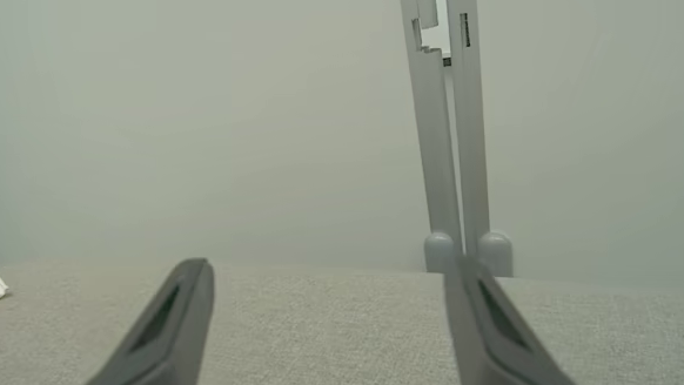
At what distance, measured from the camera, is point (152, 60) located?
0.794 m

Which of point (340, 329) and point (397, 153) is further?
point (397, 153)

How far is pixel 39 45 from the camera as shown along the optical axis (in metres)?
0.849

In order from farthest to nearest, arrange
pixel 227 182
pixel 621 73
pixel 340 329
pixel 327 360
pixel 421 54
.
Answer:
pixel 227 182, pixel 421 54, pixel 621 73, pixel 340 329, pixel 327 360

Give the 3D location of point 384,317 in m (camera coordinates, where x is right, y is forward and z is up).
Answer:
(0.028, 0.372, -0.081)

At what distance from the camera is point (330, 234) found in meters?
0.810

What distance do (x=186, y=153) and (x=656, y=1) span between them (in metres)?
0.599

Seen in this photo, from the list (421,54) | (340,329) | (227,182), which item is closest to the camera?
(340,329)

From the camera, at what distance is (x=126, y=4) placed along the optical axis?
2.537 feet

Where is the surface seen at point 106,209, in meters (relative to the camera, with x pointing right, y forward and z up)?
(-0.391, 0.943, -0.029)

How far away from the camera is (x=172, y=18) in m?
0.758

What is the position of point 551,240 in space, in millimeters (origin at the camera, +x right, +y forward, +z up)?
(248, 700, -57)

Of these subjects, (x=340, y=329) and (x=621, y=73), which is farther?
(x=621, y=73)

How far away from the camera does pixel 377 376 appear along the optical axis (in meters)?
0.312

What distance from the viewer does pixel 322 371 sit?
32.3 centimetres

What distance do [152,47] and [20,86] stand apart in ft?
0.903

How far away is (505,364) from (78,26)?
2.864ft

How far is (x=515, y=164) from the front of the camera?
681 mm

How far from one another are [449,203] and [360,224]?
12.5 centimetres

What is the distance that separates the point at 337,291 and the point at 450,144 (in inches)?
13.30

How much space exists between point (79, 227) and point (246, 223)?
34.2cm

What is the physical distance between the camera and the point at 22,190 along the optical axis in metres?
0.994

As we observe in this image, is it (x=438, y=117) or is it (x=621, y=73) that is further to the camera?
(x=438, y=117)
